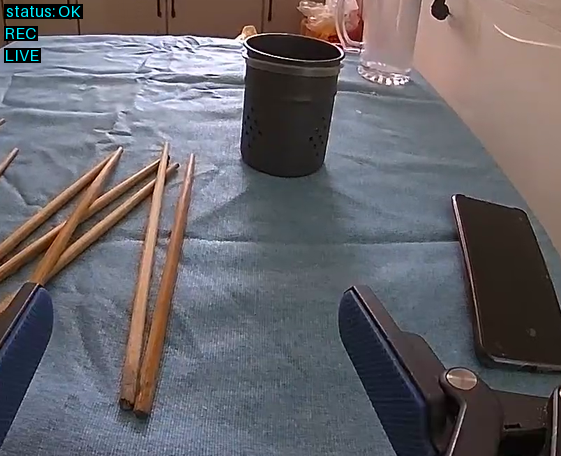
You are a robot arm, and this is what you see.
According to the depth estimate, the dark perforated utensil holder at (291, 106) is 31.3 cm from the camera.
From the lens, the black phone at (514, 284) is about 26.4 cm away.
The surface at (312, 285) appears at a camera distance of 26.0 cm.
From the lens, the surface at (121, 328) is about 21.3 cm away.
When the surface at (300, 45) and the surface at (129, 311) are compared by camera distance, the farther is the surface at (300, 45).
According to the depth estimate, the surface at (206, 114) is 42.6 cm from the camera.
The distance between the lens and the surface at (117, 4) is 138.6 cm.
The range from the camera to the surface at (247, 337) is 22.3 cm.
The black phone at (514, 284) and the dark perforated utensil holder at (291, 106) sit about 20.9 cm from each other.
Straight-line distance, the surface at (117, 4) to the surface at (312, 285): 156.1 cm.
